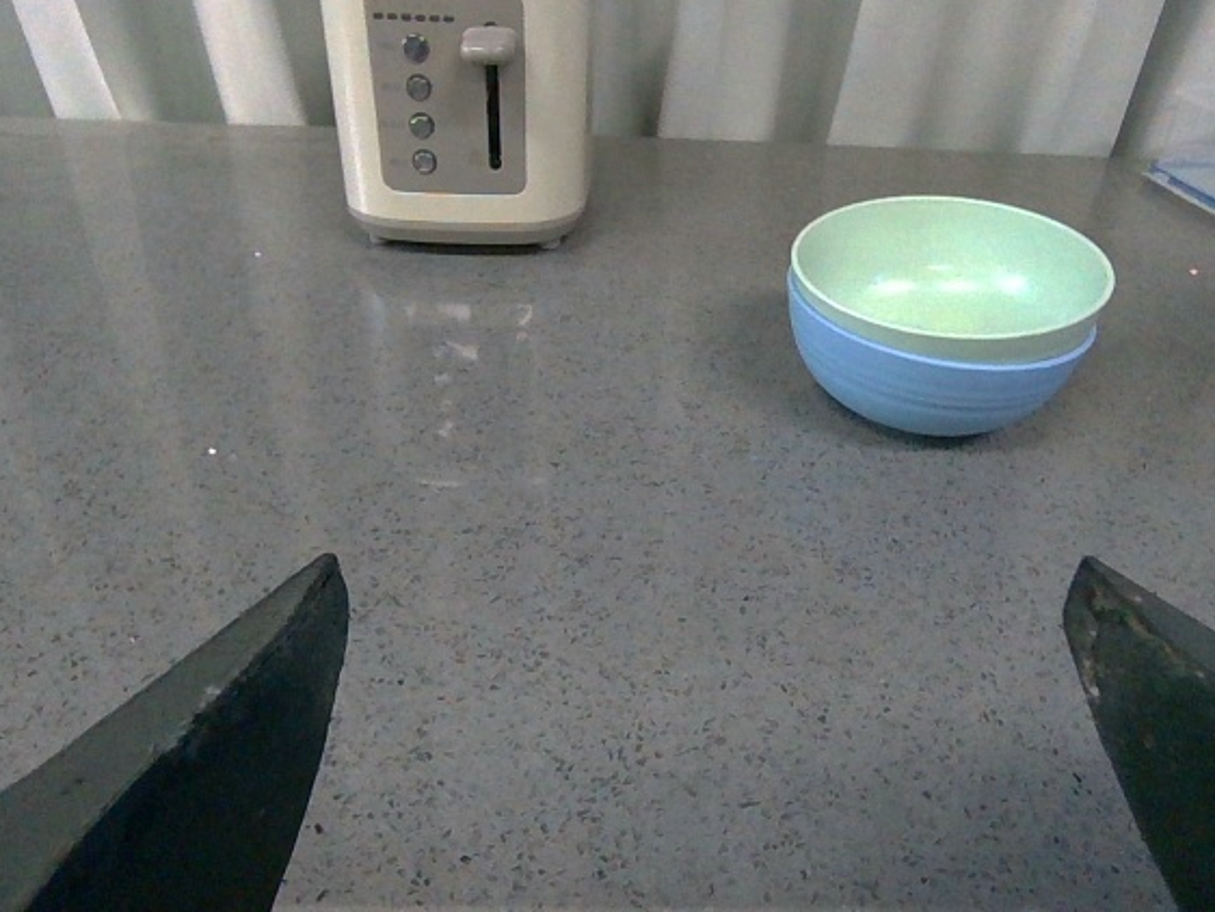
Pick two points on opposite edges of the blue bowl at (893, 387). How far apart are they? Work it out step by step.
True size ≈ 11.0 cm
Edge pixels: (795, 343), (1057, 389)
Size in pixels = sqrt((1057 - 795)^2 + (389 - 343)^2) = 266 px
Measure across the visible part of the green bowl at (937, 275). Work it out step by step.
True size ≈ 13.2 cm
Edge pixels: (792, 251), (1103, 303)
Size in pixels = sqrt((1103 - 792)^2 + (303 - 251)^2) = 315 px
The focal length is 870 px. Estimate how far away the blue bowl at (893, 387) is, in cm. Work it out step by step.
Depth = focal length * true size / size in pixels = 870 * 11.0 / 266 = 36.0 cm
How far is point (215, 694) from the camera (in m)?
0.074
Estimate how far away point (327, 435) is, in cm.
37.5
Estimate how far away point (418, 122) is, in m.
0.486
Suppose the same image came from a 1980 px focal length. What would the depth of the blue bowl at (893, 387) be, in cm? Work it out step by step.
Depth = focal length * true size / size in pixels = 1980 * 11.0 / 266 = 81.9 cm
